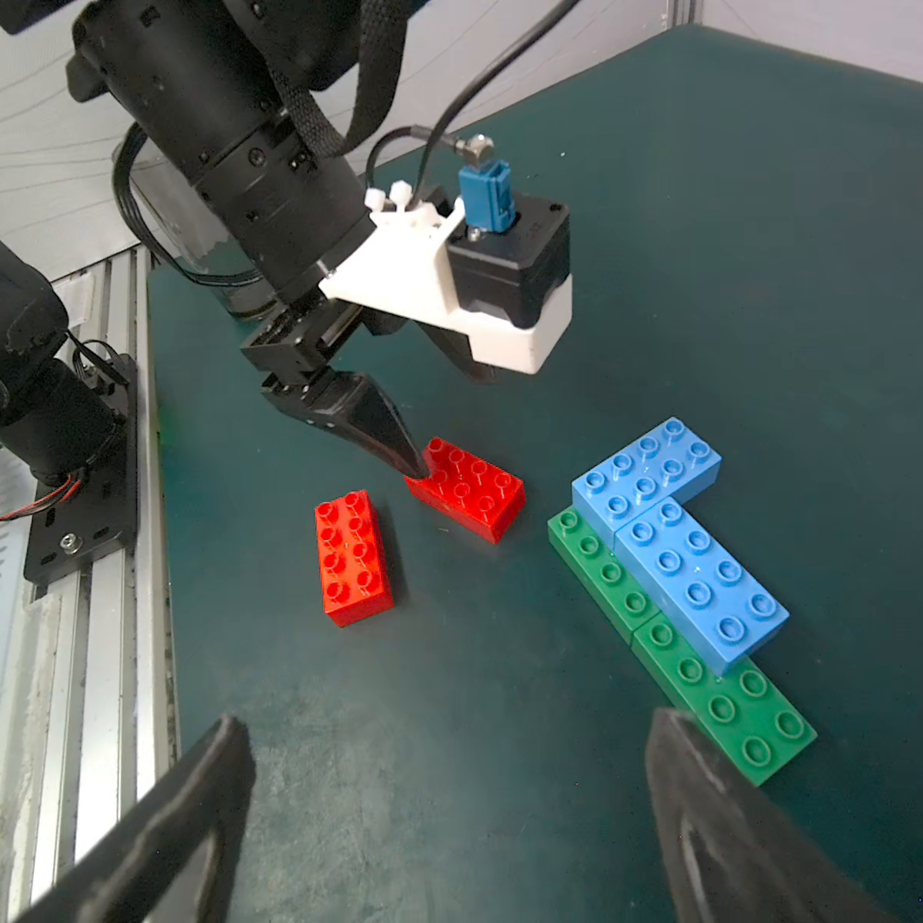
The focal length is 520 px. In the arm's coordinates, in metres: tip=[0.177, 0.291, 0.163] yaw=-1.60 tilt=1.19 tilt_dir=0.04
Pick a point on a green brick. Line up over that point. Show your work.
Green brick: pixel (750, 719)
Going straight down, the gripper lands at: (498, 857)
Gap right in the image ≈ 0.106 m
Gap up in the image ≈ 0.040 m
Image right, in the arm's axes = (cos(yaw), sin(yaw)) = (cos(-1.60), sin(-1.60)) = (-0.029, -1.000)
Image up, in the arm's axes = (-sin(yaw), cos(yaw)) = (1.000, -0.029)
Move = gap right * image right + gap up * image up = 0.106 * (-0.029, -1.000) + 0.040 * (1.000, -0.029) = (0.037, -0.107) m
Target = tip + move = (0.177, 0.291) + (0.037, -0.107) = (0.214, 0.184) m
Length of the move = sqrt(0.037^2 + (-0.107)^2) = 0.113 m
Lined up before moving (within 0.02 m)? 0.113 >= 0.02, so no
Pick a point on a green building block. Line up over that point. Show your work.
Green building block: pixel (591, 562)
Going straight down, the gripper lands at: (498, 857)
Gap right in the image ≈ 0.057 m
Gap up in the image ≈ 0.109 m
Image right, in the arm's axes = (cos(yaw), sin(yaw)) = (cos(-1.60), sin(-1.60)) = (-0.029, -1.000)
Image up, in the arm's axes = (-sin(yaw), cos(yaw)) = (1.000, -0.029)
Move = gap right * image right + gap up * image up = 0.057 * (-0.029, -1.000) + 0.109 * (1.000, -0.029) = (0.107, -0.060) m
Target = tip + move = (0.177, 0.291) + (0.107, -0.060) = (0.284, 0.231) m
Length of the move = sqrt(0.107^2 + (-0.060)^2) = 0.123 m
Lined up before moving (within 0.02 m)? 0.123 >= 0.02, so no
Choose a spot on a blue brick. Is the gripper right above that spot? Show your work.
Blue brick: pixel (719, 607)
Going straight down, the gripper lands at: (498, 857)
Gap right in the image ≈ 0.101 m
Gap up in the image ≈ 0.074 m
Image right, in the arm's axes = (cos(yaw), sin(yaw)) = (cos(-1.60), sin(-1.60)) = (-0.029, -1.000)
Image up, in the arm's axes = (-sin(yaw), cos(yaw)) = (1.000, -0.029)
Move = gap right * image right + gap up * image up = 0.101 * (-0.029, -1.000) + 0.074 * (1.000, -0.029) = (0.071, -0.103) m
Target = tip + move = (0.177, 0.291) + (0.071, -0.103) = (0.248, 0.188) m
Length of the move = sqrt(0.071^2 + (-0.103)^2) = 0.125 m
Lined up (within 0.02 m)? 0.125 >= 0.02, so no
